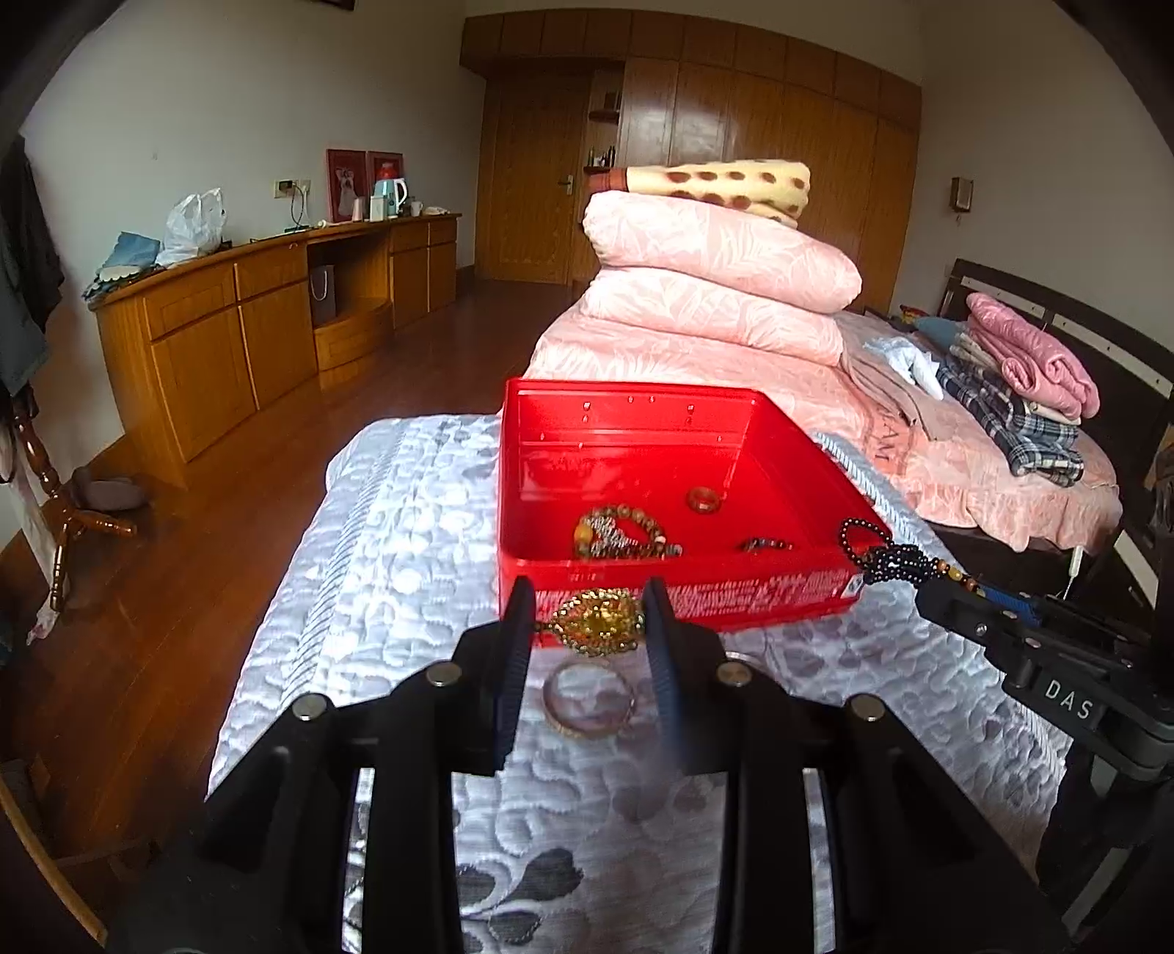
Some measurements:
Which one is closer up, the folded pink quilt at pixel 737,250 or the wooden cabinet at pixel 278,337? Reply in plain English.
The folded pink quilt, I think.
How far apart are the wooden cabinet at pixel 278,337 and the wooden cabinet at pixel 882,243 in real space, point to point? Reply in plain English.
roughly 3924 mm
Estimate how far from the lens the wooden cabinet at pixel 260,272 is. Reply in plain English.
Looks like 1142 mm.
